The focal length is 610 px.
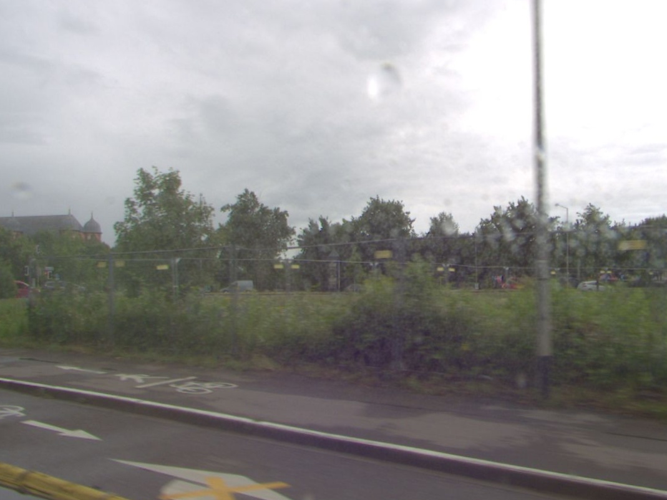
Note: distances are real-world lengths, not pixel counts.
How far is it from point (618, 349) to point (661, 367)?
53cm

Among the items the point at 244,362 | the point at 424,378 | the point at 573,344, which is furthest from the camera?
the point at 244,362

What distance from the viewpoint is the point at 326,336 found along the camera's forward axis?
31.4ft

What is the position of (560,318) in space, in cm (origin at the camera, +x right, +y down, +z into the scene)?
(318, 92, 827)

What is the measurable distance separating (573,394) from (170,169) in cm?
1863

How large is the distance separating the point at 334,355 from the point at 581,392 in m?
4.06

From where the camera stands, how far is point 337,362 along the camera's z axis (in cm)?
937

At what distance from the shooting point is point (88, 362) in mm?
11319

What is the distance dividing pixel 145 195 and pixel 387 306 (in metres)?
15.3

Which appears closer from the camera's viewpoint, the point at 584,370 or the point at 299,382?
the point at 584,370

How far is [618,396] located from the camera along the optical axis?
260 inches

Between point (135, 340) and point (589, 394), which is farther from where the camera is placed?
point (135, 340)

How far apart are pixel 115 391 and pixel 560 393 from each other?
5.74 metres

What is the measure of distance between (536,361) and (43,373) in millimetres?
7678

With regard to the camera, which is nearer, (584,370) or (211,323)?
(584,370)

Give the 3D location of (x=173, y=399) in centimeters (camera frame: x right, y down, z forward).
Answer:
(-197, 178, 778)

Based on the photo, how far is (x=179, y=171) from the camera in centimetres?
2426

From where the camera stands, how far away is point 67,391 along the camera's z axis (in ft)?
28.5

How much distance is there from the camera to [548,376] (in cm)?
679

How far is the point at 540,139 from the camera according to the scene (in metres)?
6.98

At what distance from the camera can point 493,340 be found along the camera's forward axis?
7847 mm

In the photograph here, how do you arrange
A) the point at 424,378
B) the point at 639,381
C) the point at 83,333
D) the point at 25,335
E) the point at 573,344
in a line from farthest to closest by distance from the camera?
the point at 25,335 → the point at 83,333 → the point at 424,378 → the point at 573,344 → the point at 639,381

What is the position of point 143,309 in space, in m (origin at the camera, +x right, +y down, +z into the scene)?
(-3.75, 1.15, 12.65)
